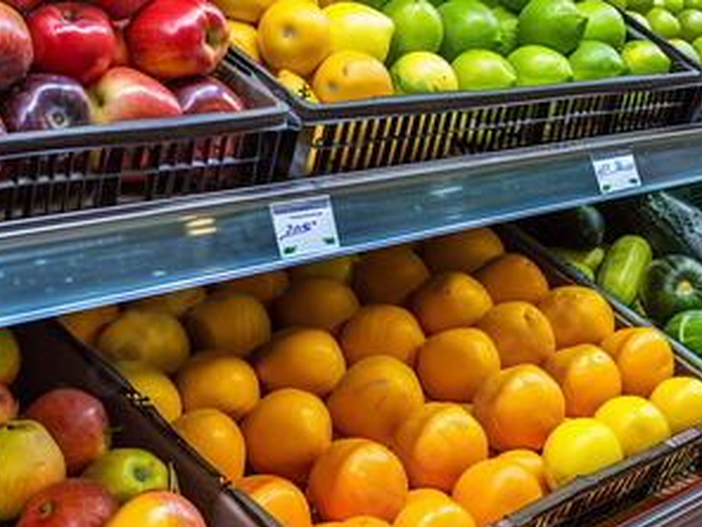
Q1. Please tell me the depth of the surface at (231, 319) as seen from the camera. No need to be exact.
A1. The surface at (231, 319) sits about 146cm away.

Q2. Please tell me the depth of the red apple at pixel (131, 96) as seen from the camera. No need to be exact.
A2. The red apple at pixel (131, 96) sits about 116cm away.

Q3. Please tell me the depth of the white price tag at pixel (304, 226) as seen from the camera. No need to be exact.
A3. The white price tag at pixel (304, 226) sits about 120cm away.

